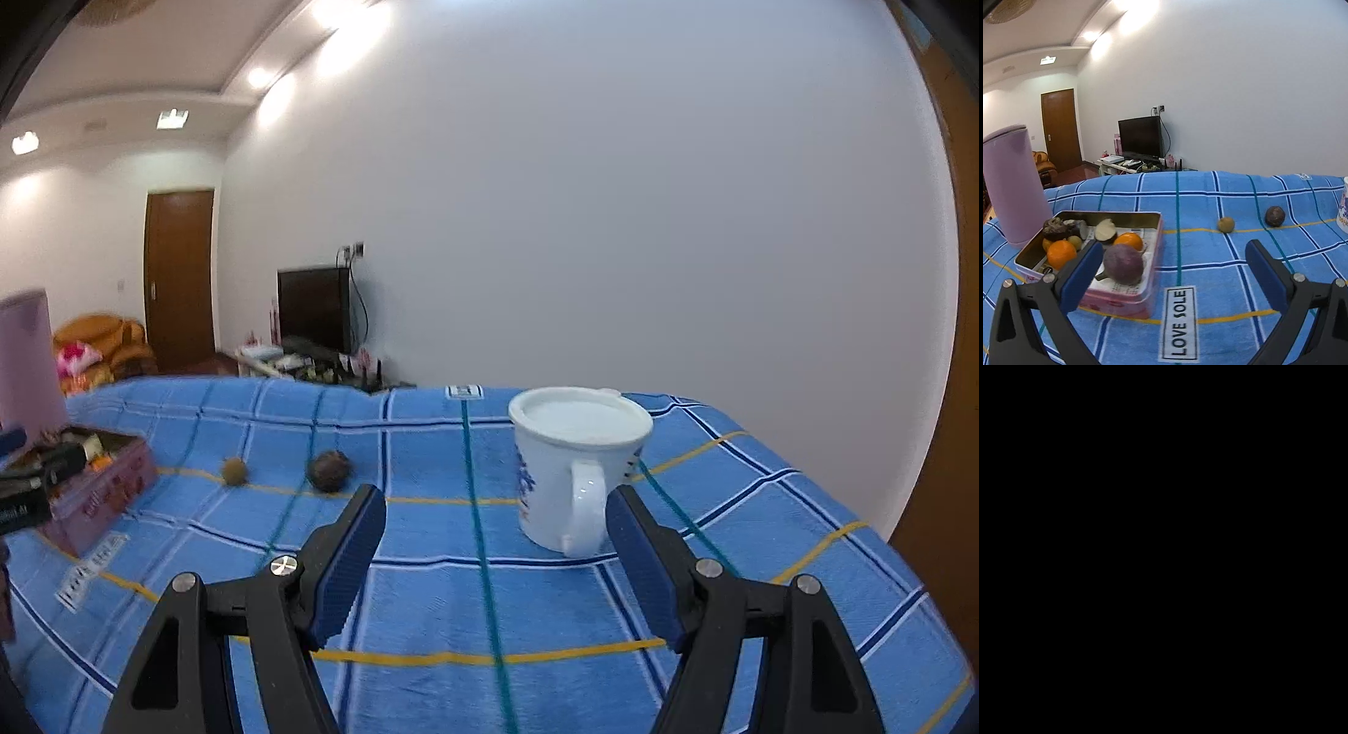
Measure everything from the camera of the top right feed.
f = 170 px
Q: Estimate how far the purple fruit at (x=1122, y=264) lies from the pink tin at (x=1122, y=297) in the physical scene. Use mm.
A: about 45 mm
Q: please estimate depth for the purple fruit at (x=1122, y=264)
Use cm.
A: about 16.6 cm
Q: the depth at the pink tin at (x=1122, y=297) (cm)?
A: about 12.4 cm
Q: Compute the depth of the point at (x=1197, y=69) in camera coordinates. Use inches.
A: about 50.5 in
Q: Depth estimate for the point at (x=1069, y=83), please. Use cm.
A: about 335.8 cm
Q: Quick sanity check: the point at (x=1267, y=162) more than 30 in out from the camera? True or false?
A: true
